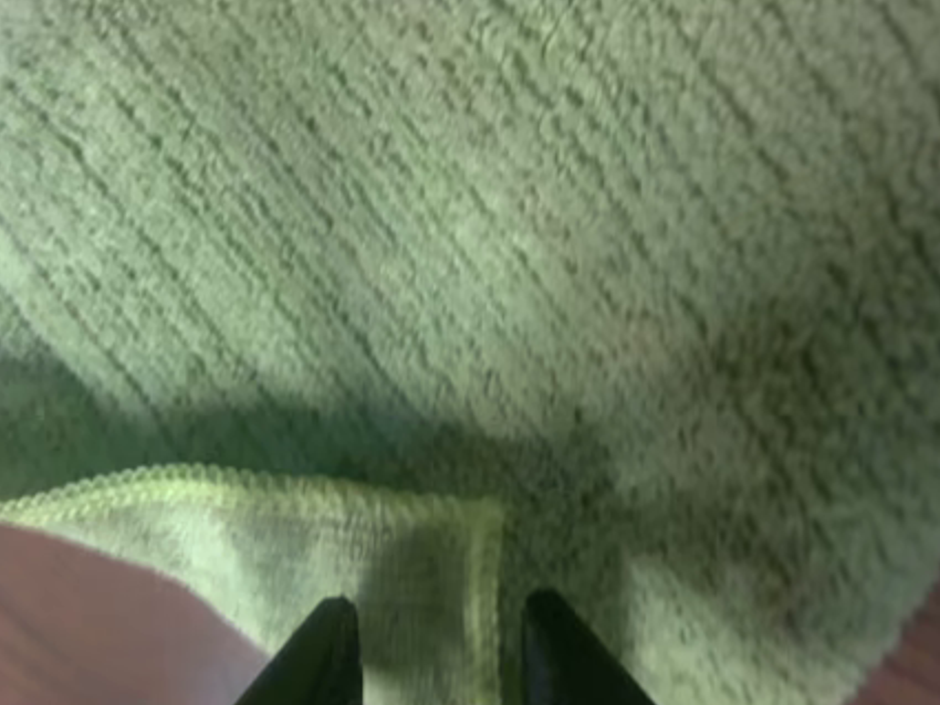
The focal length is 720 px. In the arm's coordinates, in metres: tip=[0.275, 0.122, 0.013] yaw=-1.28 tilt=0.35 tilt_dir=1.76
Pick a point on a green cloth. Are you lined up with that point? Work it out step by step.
Green cloth: at (589, 292)
Spot straight below the gripper: (451, 599)
Error right in the picture ≈ 0.014 m
Error up in the picture ≈ 0.045 m
Picture right, in the arm's axes = (cos(yaw), sin(yaw)) = (cos(-1.28), sin(-1.28)) = (0.287, -0.958)
Picture up, in the arm's axes = (-sin(yaw), cos(yaw)) = (0.958, 0.287)
Move = error right × picture right + error up × picture up = 0.014 × (0.287, -0.958) + 0.045 × (0.958, 0.287) = (0.047, 0.000) m
Target = tip + move = (0.275, 0.122) + (0.047, 0.000) = (0.322, 0.122) m
Length of the move = √(0.047² + 0.000²) = 0.047 m
Lined up (within 0.02 m)? 0.047 ≥ 0.02, so no
